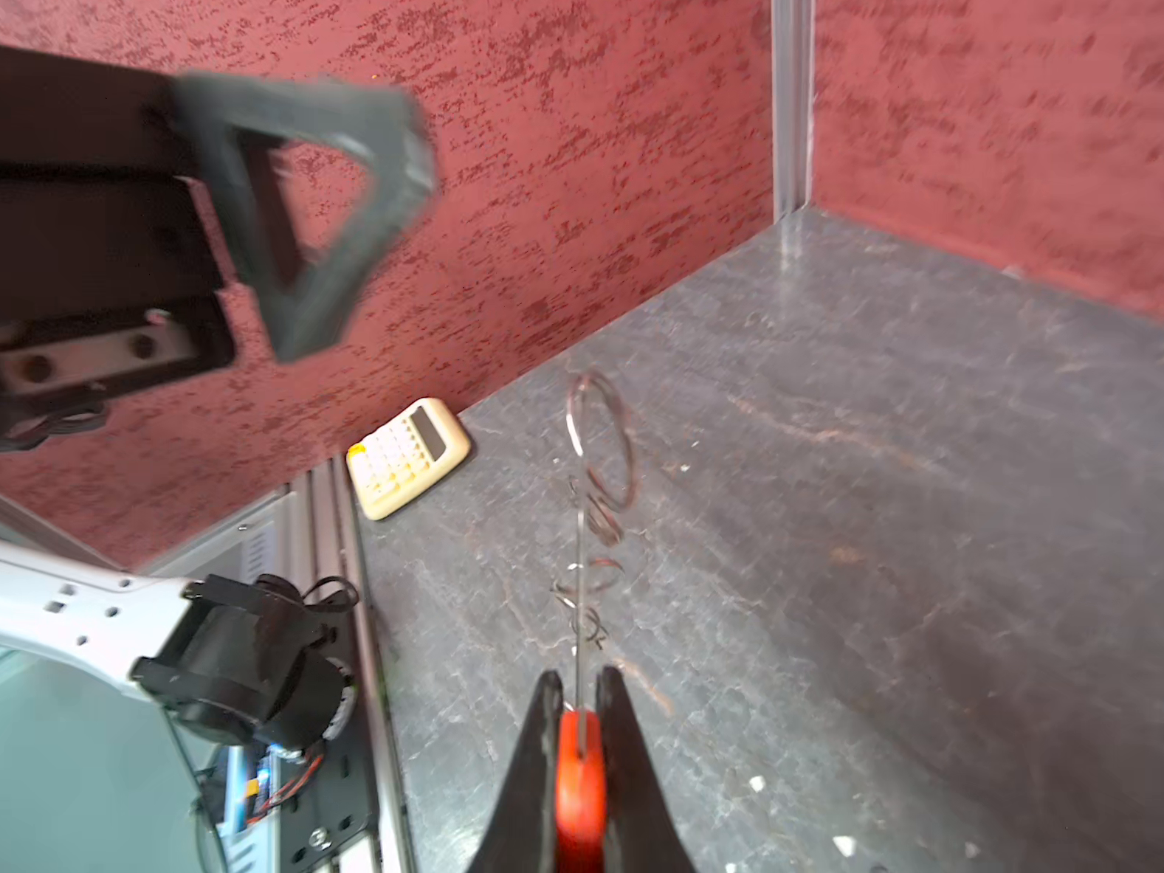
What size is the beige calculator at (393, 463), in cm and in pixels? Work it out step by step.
Physical size ≈ 13.3 cm
Endpoints: (356, 490), (457, 420)
Apparent size = √((457 − 356)² + (490 − 420)²) = 123 px
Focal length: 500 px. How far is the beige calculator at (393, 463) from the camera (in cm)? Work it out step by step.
Depth = focal length × physical size ÷ apparent size = 500 × 13.3 ÷ 123 = 54.1 cm
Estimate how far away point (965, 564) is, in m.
0.345
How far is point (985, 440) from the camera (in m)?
0.401
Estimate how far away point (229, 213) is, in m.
0.123
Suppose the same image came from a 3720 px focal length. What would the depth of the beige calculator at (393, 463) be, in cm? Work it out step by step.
Depth = focal length × physical size ÷ apparent size = 3720 × 13.3 ÷ 123 = 402.2 cm
